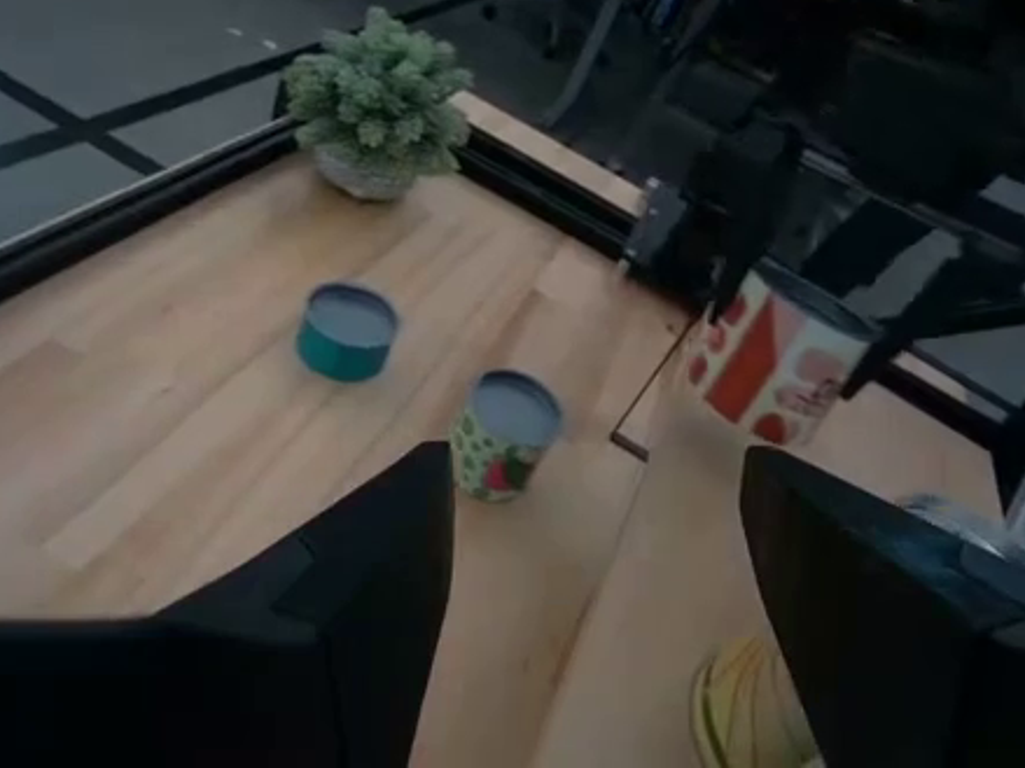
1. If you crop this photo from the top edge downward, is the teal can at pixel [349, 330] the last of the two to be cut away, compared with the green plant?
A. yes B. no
A
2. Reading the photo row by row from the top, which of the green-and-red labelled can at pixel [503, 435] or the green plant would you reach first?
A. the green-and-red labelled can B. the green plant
B
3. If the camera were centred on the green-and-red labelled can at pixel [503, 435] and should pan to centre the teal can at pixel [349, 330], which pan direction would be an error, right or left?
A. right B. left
A
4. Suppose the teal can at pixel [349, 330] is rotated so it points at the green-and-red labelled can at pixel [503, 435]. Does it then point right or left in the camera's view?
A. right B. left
A
